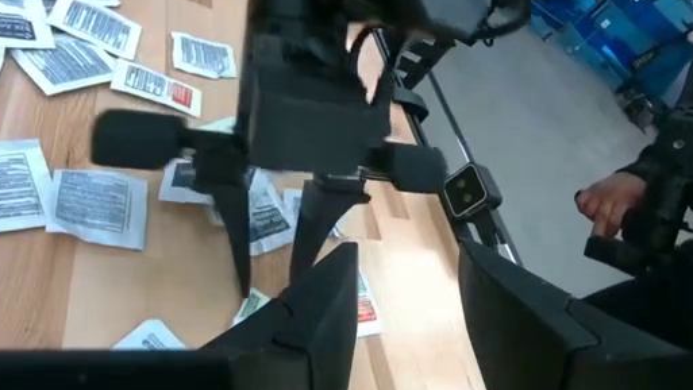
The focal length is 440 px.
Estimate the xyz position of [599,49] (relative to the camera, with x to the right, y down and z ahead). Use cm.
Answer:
(287.8, -166.1, 476.8)

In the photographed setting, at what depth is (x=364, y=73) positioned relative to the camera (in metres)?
0.534

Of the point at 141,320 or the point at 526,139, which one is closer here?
the point at 141,320

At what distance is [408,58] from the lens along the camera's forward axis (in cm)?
80.0

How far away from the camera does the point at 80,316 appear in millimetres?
224

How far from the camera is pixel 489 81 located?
317.4 cm

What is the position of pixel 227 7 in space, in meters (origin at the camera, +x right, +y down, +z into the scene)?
(-0.122, -0.194, 0.454)

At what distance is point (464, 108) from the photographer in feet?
8.682

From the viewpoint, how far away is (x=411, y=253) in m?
0.387

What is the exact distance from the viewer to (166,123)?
21.2 centimetres

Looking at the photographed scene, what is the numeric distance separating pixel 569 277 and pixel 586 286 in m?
0.131

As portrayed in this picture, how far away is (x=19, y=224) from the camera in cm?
23.3

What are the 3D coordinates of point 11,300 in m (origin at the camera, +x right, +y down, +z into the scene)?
(-0.157, 0.050, 0.214)

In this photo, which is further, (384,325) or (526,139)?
(526,139)

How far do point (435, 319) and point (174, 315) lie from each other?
20.1cm

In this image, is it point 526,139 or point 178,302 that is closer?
point 178,302

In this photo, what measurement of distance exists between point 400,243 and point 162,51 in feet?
0.841

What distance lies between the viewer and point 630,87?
464.6 centimetres

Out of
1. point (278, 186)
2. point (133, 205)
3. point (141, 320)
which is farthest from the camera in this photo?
point (278, 186)

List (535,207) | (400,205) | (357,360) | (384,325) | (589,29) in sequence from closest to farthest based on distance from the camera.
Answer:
(357,360) < (384,325) < (400,205) < (535,207) < (589,29)

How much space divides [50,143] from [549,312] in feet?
0.967

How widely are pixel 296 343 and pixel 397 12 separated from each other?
0.154 m

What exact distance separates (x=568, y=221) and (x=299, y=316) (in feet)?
9.117
